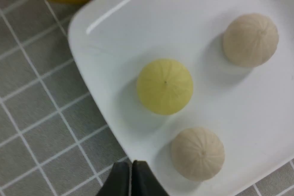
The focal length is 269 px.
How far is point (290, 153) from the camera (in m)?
0.29
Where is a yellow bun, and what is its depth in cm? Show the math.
Location: (164, 86)
Endpoints: (136, 86), (193, 86)
Apparent span = 193 - 136 = 57 px
Actual span ~ 5.4 cm
Distance = focal length * actual span / apparent span = 269 * 5.4 / 57 = 25.5 cm
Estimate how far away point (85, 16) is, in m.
0.27
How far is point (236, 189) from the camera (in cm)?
28.1
